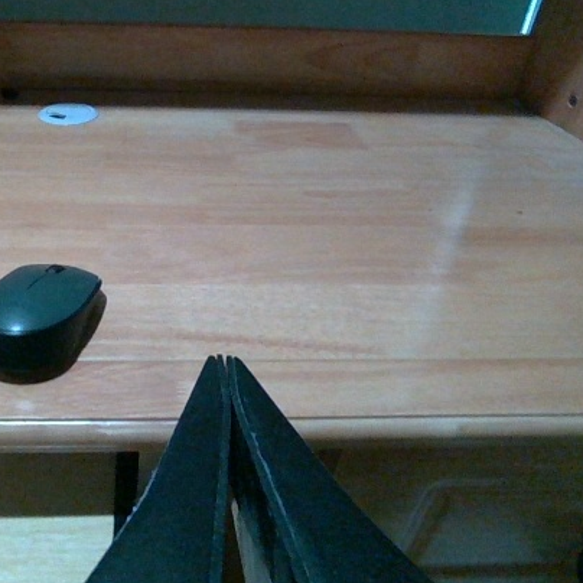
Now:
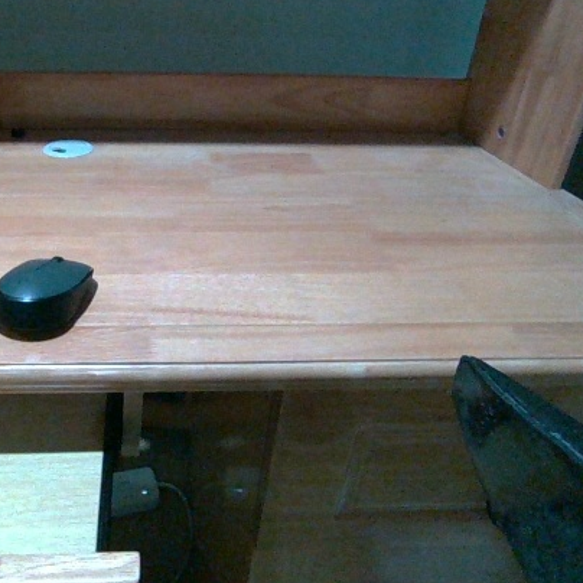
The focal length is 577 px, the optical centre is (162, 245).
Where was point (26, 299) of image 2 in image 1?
[15, 331]
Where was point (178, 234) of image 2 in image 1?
[202, 227]
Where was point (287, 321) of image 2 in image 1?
[349, 353]
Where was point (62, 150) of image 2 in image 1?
[61, 116]
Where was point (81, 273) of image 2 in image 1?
[86, 289]
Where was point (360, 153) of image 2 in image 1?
[407, 124]
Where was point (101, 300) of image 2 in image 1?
[112, 322]
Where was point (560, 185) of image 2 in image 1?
out of view
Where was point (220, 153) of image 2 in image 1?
[245, 122]
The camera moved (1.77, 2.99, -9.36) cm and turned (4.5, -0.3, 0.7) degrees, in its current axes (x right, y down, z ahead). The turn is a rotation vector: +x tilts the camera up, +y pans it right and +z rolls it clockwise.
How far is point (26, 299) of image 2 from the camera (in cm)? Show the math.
In image 1: (15, 331)
Lens distortion: small
With the camera's turn undone = (15, 331) rotated by (-4.5, 0.3, -0.7) degrees = (17, 380)
Disparity in y = 380 − 299 = 81 px
Pixels from centre = 380 − 245 = 135 px
Depth = (focal length × move down − pixels from centre × move ahead) / disparity = (577 × 2.99 − 135 × (-9.36)) / 81 = (1725.23 − (-1263.6)) / 81 = 2988.83 / 81 = 36.9 cm
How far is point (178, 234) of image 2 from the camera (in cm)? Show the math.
In image 1: (202, 227)
Lens distortion: small
With the camera's turn undone = (202, 227) rotated by (-4.5, 0.3, -0.7) degrees = (205, 272)
Disparity in y = 272 − 234 = 38 px
Pixels from centre = 272 − 245 = 27 px
Depth = (focal length × move down − pixels from centre × move ahead) / disparity = (577 × 2.99 − 27 × (-9.36)) / 38 = (1725.23 − (-252.72)) / 38 = 1977.95 / 38 = 52.1 cm
